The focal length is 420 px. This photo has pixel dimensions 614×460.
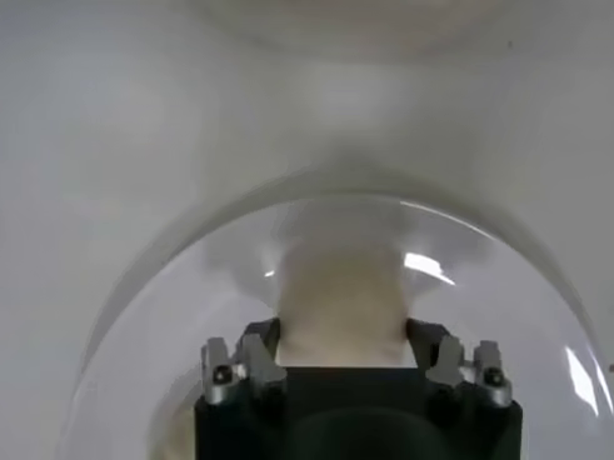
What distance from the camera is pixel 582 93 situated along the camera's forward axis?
0.910ft

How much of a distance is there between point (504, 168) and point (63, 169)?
276 millimetres

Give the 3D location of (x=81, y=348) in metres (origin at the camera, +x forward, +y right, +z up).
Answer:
(0.244, -0.130, -0.068)

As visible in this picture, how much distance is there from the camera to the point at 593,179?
272 millimetres

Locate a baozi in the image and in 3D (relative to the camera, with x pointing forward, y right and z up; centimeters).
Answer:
(342, 300), at (24.1, 2.1, -4.1)

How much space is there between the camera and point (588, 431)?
0.240m

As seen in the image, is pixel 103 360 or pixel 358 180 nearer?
pixel 103 360

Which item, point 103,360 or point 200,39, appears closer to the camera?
point 103,360

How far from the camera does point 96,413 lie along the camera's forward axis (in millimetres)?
222

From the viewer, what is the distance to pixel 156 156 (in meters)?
0.256

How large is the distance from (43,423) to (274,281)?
0.505 ft

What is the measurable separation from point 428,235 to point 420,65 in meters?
0.117

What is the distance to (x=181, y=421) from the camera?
0.234 m

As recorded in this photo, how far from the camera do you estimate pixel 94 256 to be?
0.248m

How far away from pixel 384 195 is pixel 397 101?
0.073 meters

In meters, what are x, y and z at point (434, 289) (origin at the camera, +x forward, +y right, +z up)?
(0.246, 0.077, -0.036)

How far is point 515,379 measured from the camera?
0.246m
